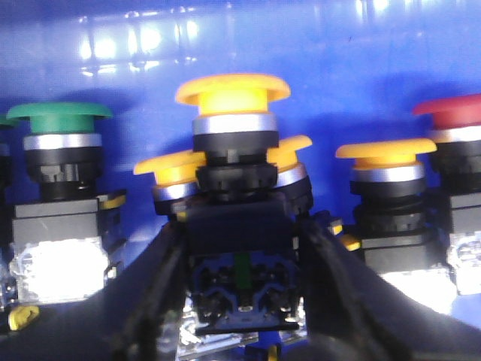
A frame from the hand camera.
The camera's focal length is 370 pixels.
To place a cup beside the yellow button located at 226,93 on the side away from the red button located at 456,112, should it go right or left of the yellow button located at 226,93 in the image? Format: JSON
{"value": "left"}
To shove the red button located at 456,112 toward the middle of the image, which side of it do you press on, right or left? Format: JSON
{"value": "right"}
